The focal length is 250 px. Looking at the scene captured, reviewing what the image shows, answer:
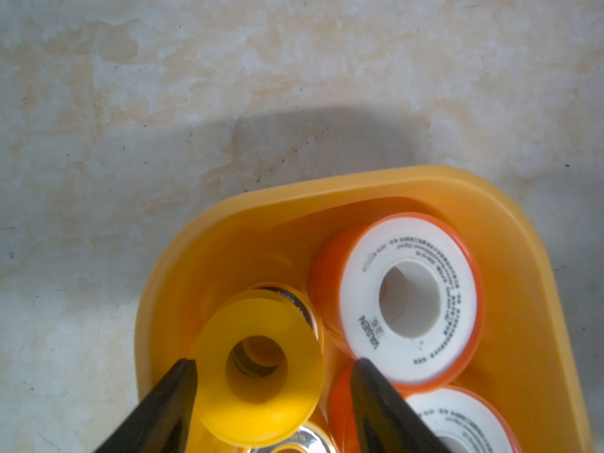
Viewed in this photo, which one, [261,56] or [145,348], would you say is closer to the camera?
[145,348]

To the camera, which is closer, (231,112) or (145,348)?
(145,348)

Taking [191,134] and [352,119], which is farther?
[352,119]

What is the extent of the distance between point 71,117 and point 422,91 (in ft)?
0.77

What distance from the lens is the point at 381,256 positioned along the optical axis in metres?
0.12

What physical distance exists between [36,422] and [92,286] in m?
0.07

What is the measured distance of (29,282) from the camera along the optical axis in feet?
0.43

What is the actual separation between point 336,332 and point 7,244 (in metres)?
0.19

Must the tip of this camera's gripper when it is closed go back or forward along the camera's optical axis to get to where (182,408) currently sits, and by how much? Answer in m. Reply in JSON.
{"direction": "back", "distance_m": 0.030}

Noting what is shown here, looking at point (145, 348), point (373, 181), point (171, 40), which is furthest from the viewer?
point (171, 40)

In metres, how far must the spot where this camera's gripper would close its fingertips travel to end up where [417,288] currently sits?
0.08

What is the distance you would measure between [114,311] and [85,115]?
0.12 m

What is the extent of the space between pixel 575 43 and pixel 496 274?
0.21 meters

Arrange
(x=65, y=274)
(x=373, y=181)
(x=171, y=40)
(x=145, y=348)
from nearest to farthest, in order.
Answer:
(x=145, y=348) → (x=373, y=181) → (x=65, y=274) → (x=171, y=40)

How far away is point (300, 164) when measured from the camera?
169mm

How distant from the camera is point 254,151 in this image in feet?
0.54

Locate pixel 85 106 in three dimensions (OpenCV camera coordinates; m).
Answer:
(-0.137, -0.071, 0.147)

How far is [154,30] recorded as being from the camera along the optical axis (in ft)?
0.53

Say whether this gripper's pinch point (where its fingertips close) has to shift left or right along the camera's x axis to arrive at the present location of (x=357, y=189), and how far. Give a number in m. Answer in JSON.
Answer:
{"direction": "right", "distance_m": 0.030}

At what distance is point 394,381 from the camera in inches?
4.39

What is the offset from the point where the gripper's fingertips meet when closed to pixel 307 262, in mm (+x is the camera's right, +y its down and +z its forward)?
(12, -30, 64)

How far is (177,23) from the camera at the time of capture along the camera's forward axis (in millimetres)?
163

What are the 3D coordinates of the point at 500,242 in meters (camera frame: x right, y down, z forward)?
(0.087, 0.007, 0.121)

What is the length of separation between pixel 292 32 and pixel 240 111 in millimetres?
66

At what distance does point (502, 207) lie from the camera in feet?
0.37

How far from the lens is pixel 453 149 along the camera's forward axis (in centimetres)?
19.0

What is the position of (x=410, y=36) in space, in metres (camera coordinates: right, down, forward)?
(0.078, -0.130, 0.193)
